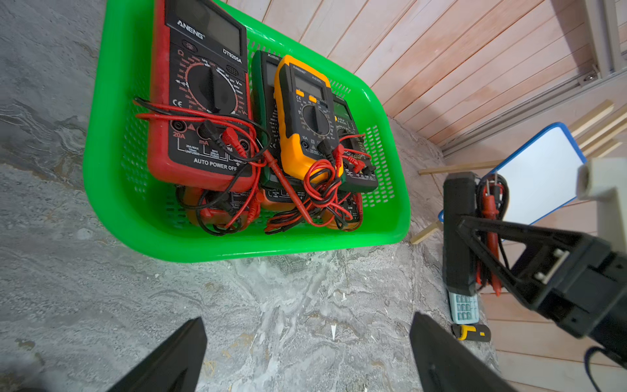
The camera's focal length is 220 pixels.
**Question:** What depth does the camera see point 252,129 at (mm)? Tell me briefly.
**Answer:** That's 216mm.

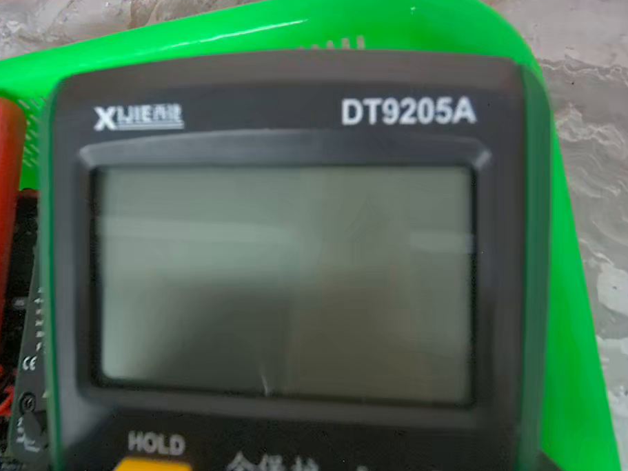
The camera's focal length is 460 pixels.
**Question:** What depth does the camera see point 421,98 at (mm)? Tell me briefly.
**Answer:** That's 73mm.

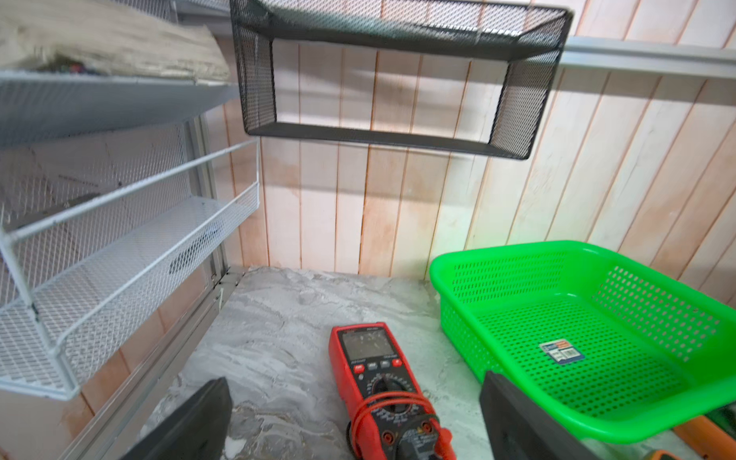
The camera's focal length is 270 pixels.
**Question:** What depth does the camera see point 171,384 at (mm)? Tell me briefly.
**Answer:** That's 304mm.

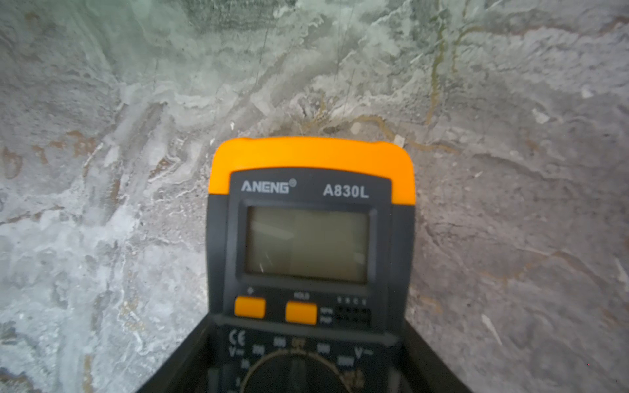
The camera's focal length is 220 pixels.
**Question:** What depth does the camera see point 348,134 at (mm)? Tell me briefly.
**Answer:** That's 103mm.

